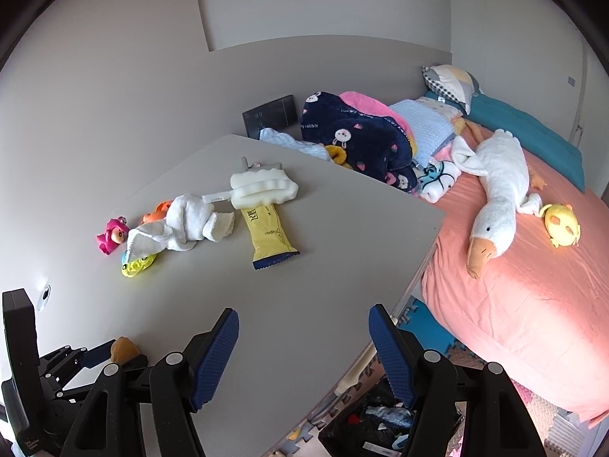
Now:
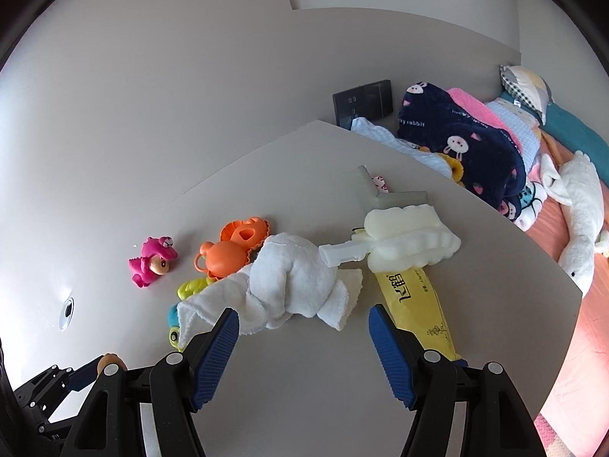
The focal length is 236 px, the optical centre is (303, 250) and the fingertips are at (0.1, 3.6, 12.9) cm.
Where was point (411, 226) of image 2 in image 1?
[259, 179]
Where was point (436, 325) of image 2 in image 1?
[272, 230]
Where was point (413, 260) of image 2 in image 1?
[259, 197]
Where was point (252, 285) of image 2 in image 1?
[167, 220]
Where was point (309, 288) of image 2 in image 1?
[195, 216]
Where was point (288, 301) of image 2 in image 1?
[186, 225]
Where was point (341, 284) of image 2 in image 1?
[214, 214]
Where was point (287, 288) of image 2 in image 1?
[184, 217]
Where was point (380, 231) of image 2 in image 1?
[237, 184]
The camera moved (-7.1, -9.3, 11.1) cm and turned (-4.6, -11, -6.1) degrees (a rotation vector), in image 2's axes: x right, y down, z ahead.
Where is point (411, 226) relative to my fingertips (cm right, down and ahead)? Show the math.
Same point in image 1: (259, 179)
Lens distortion: too large to triangulate
Depth by eye ≈ 15.7 cm
Right of the camera ≈ 7.8 cm
Down from the camera ≈ -1.8 cm
From the fingertips = (right, down, depth) − fingertips = (7.8, -1.8, 15.7) − (0.1, 3.6, 12.9) = (7.7, -5.4, 2.8) cm
Is that point where the fingertips would close? no
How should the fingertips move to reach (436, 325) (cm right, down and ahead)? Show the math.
Same point in image 1: (272, 230)
Lens distortion: too large to triangulate
Depth by eye ≈ 13.6 cm
Right of the camera ≈ 9.1 cm
Down from the camera ≈ 5.1 cm
From the fingertips = (right, down, depth) − fingertips = (9.1, 5.1, 13.6) − (0.1, 3.6, 12.9) = (9.0, 1.5, 0.7) cm
Is that point where the fingertips would close? no
